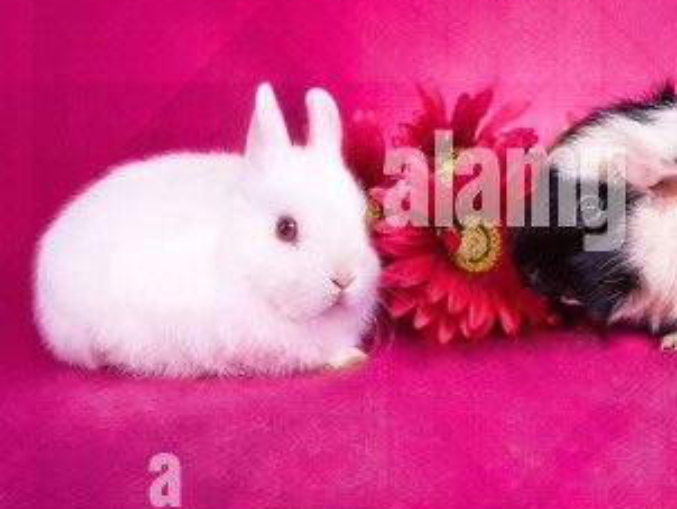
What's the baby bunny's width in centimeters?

The breadth of the baby bunny is about 10.1 centimetres.

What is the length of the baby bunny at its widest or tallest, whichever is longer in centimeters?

The real-world length of the baby bunny comes to approximately 15.2 centimetres.

